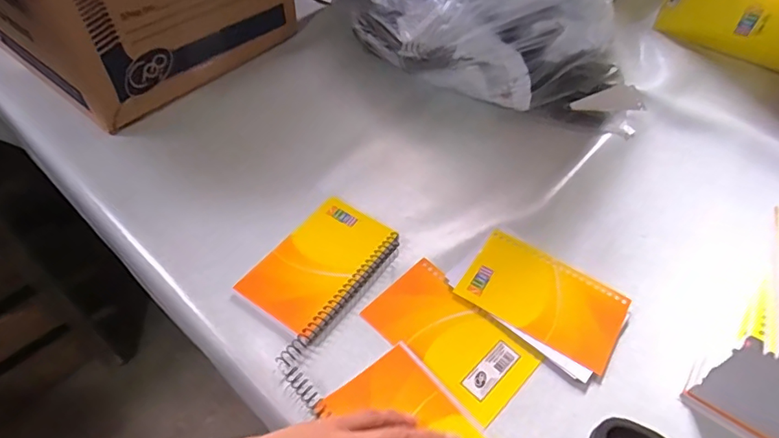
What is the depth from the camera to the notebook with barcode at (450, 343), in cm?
40.5
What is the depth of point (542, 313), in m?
0.42
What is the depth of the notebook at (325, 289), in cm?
43.5
